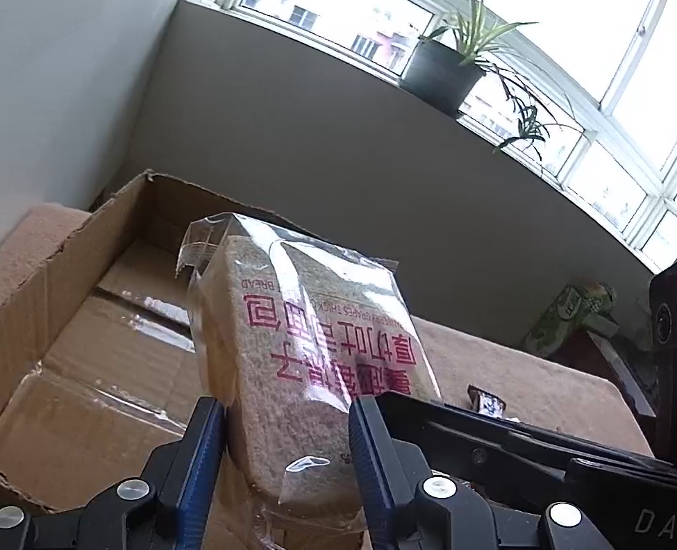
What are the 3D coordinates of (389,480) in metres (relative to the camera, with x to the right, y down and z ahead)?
(0.011, 0.040, 0.077)

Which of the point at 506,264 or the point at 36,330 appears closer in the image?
the point at 36,330

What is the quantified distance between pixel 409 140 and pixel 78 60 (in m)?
0.601

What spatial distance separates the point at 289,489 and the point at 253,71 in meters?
0.692

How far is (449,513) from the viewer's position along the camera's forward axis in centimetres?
6.7

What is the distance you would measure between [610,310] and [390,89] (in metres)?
0.859

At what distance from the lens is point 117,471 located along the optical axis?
16.4 cm

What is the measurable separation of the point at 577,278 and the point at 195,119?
1019 mm

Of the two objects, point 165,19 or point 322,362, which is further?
point 165,19

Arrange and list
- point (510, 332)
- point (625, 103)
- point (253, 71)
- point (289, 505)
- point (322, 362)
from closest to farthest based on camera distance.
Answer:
point (289, 505) < point (322, 362) < point (253, 71) < point (510, 332) < point (625, 103)

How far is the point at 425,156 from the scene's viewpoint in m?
0.793

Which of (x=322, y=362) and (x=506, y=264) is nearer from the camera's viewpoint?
(x=322, y=362)

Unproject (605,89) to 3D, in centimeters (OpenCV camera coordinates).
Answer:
(124.1, -85.2, 154.4)

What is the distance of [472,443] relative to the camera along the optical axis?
10.1 cm

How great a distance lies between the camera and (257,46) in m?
0.627

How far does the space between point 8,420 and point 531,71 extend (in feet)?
5.971

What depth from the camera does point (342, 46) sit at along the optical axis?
4.406ft

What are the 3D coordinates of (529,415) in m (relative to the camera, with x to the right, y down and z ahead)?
(0.205, 0.143, 0.401)

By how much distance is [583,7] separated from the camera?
4.329 feet

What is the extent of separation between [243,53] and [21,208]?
0.481 metres

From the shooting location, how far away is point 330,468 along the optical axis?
0.102m

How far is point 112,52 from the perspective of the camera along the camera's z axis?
372mm

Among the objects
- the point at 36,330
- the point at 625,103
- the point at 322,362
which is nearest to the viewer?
the point at 322,362
